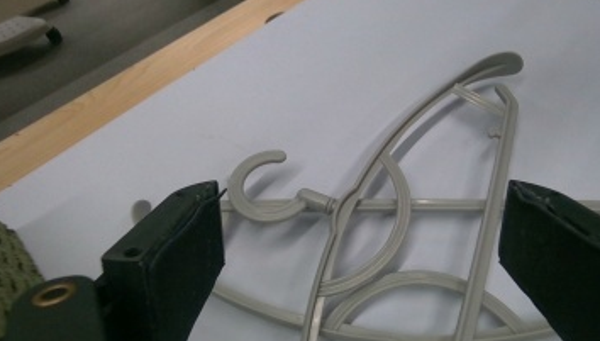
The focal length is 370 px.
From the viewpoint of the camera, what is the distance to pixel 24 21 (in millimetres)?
1502

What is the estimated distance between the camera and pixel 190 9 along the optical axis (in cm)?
162.6

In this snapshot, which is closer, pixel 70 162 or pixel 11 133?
pixel 70 162

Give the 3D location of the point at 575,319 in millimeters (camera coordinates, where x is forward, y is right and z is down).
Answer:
(69, 55, 30)

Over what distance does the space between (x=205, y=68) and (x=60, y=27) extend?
5.311ft

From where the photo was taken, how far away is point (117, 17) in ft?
5.406

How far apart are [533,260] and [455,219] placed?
0.195 metres

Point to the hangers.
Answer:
[363,223]

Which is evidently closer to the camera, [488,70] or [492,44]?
[488,70]

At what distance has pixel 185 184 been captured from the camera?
315 mm

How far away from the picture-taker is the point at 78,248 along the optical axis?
290 mm

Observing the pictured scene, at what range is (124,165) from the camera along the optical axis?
13.20 inches

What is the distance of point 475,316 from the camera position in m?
0.216

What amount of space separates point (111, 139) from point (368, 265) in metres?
0.266

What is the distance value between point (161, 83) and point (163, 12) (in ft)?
4.611

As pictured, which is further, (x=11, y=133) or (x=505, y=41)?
(x=11, y=133)

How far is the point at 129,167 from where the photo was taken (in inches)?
13.11

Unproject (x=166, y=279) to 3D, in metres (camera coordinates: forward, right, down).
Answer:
(0.071, -0.025, 0.021)
